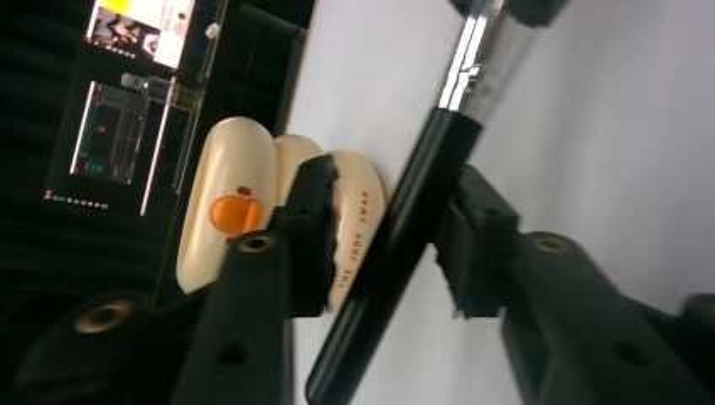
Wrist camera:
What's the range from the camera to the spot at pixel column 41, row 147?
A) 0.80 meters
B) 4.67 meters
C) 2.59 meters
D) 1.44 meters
D
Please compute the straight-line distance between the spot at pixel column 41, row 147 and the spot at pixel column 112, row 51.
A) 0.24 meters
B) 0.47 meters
B
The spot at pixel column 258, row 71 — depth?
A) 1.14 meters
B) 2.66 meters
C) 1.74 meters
C
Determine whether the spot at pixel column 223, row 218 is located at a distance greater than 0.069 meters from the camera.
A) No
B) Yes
B
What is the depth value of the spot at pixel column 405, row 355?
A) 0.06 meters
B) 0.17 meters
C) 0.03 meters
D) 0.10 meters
B
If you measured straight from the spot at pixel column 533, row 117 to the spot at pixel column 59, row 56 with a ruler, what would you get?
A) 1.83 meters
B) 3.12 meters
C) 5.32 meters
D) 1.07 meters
A
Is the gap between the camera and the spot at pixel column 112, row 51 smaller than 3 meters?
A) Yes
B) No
A
